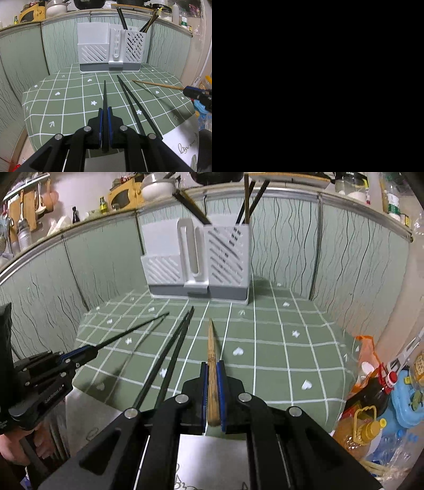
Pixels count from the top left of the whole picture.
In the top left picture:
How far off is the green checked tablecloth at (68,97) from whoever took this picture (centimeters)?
22.7
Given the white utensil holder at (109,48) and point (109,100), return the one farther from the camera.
white utensil holder at (109,48)
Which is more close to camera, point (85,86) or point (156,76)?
point (85,86)
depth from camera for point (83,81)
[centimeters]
28.7
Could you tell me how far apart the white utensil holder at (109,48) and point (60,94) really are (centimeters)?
21.5
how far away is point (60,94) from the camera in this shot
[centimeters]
23.5
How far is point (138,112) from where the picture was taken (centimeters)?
19.5
